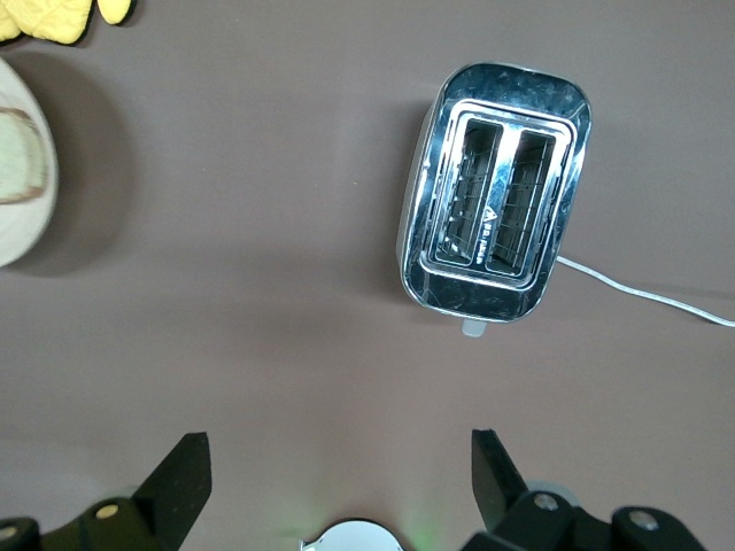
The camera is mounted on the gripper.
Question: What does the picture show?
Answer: A shiny toaster with a white cord sits on a grey-brown surface, with part of a white plate holding bread and something yellow at the left, and black gripper fingers at the bottom.

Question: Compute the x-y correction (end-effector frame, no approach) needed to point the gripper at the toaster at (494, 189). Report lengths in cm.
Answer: Go 13.4 centimetres right and 11.3 centimetres up.

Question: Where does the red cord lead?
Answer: The cord is white, not red; it runs off to the right.

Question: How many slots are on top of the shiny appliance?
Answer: There are two slots.

